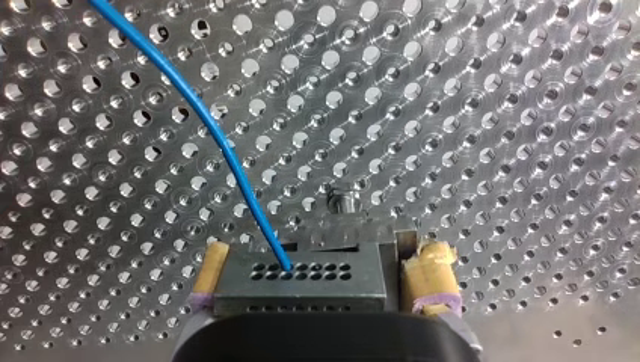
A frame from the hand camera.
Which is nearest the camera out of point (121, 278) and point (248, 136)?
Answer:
Point (248, 136).
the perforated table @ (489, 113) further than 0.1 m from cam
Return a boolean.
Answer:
True
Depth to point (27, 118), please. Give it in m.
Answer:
About 0.236 m.
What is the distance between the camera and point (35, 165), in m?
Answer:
About 0.249 m.
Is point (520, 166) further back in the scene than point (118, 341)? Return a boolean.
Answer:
False
